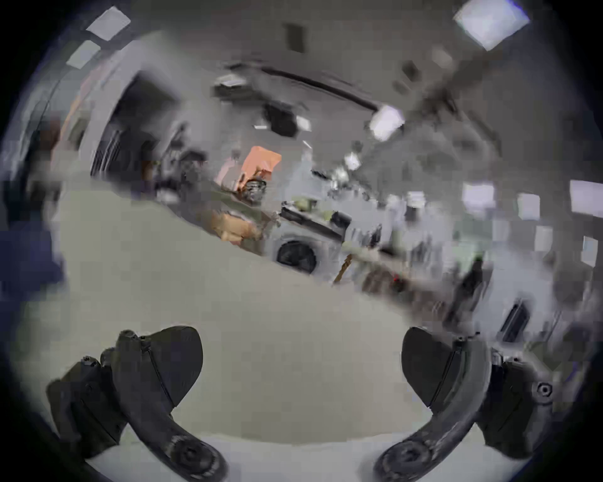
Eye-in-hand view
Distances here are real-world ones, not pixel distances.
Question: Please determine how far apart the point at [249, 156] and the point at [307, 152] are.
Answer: roughly 227.0 cm

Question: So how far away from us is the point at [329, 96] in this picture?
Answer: Somewhere near 508.5 cm.

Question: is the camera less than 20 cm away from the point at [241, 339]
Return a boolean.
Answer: False

